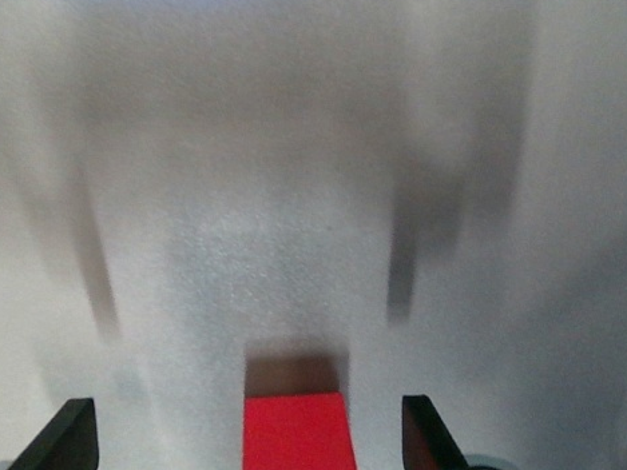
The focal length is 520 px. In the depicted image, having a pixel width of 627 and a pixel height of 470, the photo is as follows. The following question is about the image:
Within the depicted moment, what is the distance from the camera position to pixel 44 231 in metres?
0.148

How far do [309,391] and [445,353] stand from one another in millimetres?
50

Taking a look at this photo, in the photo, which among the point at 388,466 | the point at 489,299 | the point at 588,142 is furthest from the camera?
the point at 388,466

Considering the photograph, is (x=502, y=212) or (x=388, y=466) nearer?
(x=502, y=212)

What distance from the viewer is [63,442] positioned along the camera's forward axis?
12.5 centimetres

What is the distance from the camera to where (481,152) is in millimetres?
152

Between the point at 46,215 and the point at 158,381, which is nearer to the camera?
the point at 46,215

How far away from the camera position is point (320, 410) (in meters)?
0.176

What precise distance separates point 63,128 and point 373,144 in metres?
0.086

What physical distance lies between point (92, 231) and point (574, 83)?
0.144 meters

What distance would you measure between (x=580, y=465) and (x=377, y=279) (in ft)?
0.427

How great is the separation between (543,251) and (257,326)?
0.313ft

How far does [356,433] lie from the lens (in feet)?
0.649

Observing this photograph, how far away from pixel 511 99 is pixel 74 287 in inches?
5.56

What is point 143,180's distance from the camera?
14.5 cm

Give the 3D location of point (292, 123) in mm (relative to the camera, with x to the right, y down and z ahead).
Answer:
(-6, -31, 142)

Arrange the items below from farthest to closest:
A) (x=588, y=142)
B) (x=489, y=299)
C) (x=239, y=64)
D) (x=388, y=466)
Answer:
(x=388, y=466) → (x=489, y=299) → (x=588, y=142) → (x=239, y=64)

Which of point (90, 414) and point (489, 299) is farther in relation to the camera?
point (489, 299)

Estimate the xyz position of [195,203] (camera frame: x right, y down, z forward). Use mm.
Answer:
(-35, -9, 150)

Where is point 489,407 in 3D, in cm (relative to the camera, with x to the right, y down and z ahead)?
(6.6, 6.5, 19.9)

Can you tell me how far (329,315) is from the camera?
17.2 centimetres

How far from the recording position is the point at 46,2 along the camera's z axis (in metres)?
0.121

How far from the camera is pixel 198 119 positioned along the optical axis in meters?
0.139
